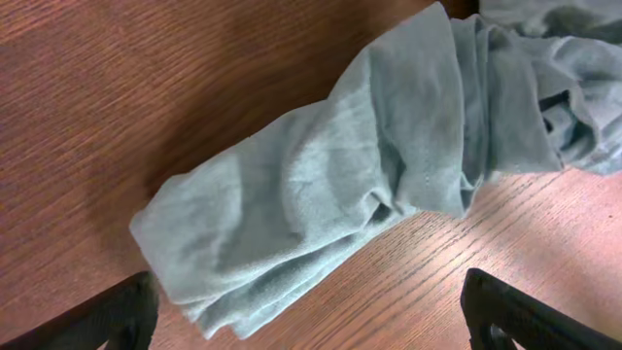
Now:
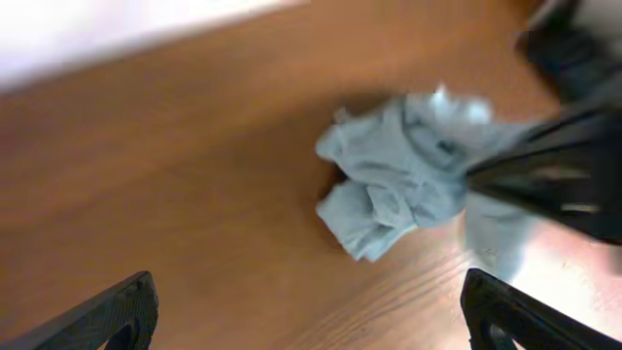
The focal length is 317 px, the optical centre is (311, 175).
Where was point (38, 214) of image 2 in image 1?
out of view
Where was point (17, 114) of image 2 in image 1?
out of view
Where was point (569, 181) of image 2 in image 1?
moved
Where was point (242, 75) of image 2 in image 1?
out of view
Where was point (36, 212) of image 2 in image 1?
out of view
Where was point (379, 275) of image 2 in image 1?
[341, 292]
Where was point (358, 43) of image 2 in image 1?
out of view
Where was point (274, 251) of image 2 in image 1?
hidden
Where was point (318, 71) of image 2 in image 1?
out of view
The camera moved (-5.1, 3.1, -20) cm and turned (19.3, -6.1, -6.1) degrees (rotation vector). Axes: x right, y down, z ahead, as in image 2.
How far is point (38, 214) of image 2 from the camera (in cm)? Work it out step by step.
Same point in image 1: out of view, so can't triangulate
Depth ≈ 32.2 cm
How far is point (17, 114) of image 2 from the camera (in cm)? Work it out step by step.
Same point in image 1: out of view, so can't triangulate
Depth ≈ 33.7 cm
